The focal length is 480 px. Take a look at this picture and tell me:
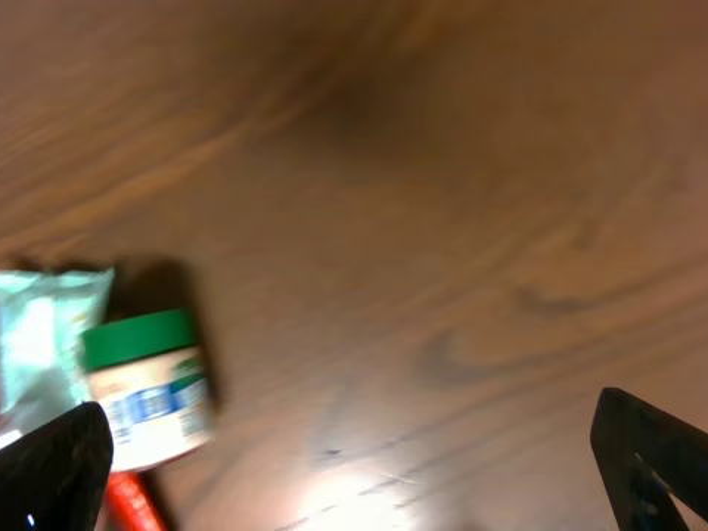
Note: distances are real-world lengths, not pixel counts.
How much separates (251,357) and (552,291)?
0.680 feet

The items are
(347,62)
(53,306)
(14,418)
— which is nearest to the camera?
(14,418)

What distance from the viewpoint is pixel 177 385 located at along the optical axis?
27.1 centimetres

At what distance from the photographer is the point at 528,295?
322 millimetres

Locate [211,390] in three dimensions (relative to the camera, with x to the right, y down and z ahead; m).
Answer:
(-0.098, 0.086, 0.326)

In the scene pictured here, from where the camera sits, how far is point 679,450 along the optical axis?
0.239 ft

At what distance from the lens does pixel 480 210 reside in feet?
1.073

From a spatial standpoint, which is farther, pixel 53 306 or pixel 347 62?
pixel 347 62

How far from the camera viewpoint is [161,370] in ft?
0.877

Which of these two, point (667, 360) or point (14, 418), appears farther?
point (667, 360)

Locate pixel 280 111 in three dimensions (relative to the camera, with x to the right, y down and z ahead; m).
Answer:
(-0.052, -0.109, 0.337)

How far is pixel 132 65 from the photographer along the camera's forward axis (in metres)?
0.343

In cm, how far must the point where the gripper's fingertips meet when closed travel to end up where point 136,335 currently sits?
21.0

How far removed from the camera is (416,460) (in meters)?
0.318

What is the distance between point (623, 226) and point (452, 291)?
0.122 m

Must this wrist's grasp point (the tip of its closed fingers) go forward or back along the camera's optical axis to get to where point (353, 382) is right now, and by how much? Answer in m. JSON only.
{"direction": "forward", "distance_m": 0.228}

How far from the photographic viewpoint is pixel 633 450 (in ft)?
0.272

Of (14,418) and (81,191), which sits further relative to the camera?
(81,191)

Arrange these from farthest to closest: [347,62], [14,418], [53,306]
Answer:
[347,62]
[53,306]
[14,418]

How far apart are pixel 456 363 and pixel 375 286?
74mm

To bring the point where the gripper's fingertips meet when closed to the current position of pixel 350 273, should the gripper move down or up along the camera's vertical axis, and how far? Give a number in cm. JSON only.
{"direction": "up", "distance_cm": 2.9}

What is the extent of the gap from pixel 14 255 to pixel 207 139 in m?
0.164

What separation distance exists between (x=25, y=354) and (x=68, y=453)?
274 millimetres

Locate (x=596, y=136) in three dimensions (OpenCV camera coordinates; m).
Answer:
(0.165, -0.088, 0.327)

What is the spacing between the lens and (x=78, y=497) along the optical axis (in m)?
0.084

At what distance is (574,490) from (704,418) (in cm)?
9.6

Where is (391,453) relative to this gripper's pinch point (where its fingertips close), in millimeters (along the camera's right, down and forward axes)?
(28, 91, 224)
